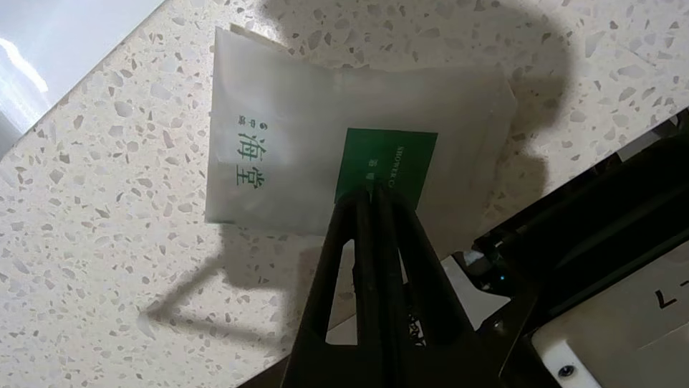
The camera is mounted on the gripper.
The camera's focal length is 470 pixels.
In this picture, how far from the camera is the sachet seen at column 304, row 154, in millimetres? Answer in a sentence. In camera coordinates, the sachet seen at column 304, row 154 has a depth of 142 millimetres.
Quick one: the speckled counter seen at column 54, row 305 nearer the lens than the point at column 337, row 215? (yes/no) No.
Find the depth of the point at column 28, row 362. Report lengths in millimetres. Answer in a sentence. The distance from the camera to the point at column 28, row 362 is 194 millimetres.
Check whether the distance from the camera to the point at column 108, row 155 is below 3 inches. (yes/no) No.
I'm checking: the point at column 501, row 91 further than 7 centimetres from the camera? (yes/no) Yes.
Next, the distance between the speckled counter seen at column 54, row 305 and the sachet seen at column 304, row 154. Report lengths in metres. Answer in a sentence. Going straight from the speckled counter seen at column 54, row 305 to the sachet seen at column 304, row 154 covers 0.129 metres.
